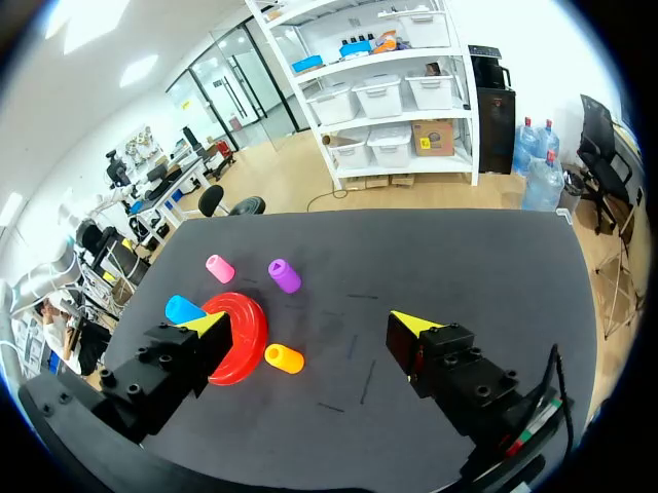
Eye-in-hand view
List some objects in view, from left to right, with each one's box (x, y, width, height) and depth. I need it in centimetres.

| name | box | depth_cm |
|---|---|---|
| black office chair | [198, 185, 67, 33] | 138.3 |
| red plate | [202, 293, 65, 92] | 31.1 |
| orange plastic cup | [265, 344, 39, 30] | 22.8 |
| purple plastic cup | [268, 259, 33, 35] | 32.0 |
| white storage bin | [307, 82, 51, 43] | 118.8 |
| white metal shelf | [319, 98, 153, 36] | 107.4 |
| white storage bin | [328, 127, 44, 42] | 146.9 |
| white metal shelf | [336, 142, 137, 37] | 123.1 |
| white storage bin | [352, 75, 50, 43] | 102.7 |
| cardboard box | [366, 175, 24, 14] | 156.6 |
| white storage bin | [367, 123, 45, 44] | 127.1 |
| cardboard box | [391, 174, 24, 13] | 144.3 |
| white storage bin | [406, 75, 47, 35] | 92.2 |
| cardboard box | [412, 119, 42, 38] | 123.5 |

